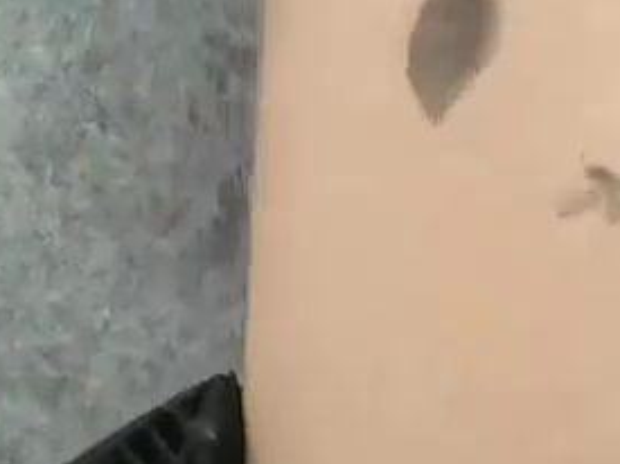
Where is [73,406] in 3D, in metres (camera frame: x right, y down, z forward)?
(-0.038, 0.028, 0.164)

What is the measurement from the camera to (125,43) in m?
0.158

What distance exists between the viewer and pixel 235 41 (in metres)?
0.158

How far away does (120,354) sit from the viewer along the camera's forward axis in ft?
0.535

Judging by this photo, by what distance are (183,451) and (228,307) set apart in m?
0.048

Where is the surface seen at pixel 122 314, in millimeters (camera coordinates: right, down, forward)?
(-30, 13, 162)

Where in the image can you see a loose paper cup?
(544,158)

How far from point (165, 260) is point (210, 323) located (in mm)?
12

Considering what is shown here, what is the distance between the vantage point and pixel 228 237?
161mm

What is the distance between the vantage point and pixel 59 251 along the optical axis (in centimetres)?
16.1

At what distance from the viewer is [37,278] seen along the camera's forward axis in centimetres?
16.2

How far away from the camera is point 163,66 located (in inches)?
6.24

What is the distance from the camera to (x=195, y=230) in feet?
0.528
